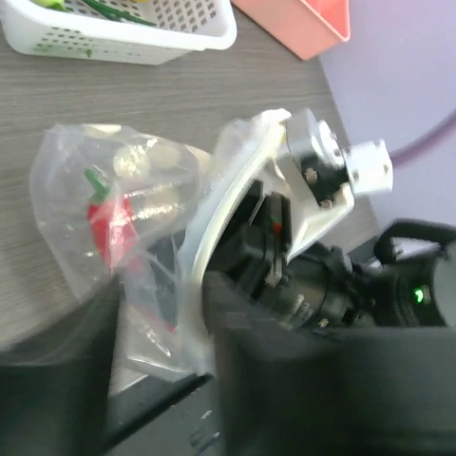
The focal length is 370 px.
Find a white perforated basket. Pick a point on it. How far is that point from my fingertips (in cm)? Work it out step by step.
Where the fingertips would meet: at (168, 275), depth ~ 14.9 cm
White perforated basket: at (189, 24), depth ~ 44.8 cm
Ahead = object depth - fingertip depth = 44.8 - 14.9 = 29.9 cm
Right of the fingertips ~ 1.9 cm
Down from the fingertips ~ -26.7 cm
Distance = sqrt(ahead**2 + right**2 + down**2) = sqrt(29.9**2 + 1.9**2 + (-26.7)**2) = 40.1 cm
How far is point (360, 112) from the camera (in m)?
0.75
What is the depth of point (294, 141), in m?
0.19
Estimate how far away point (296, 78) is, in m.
0.68
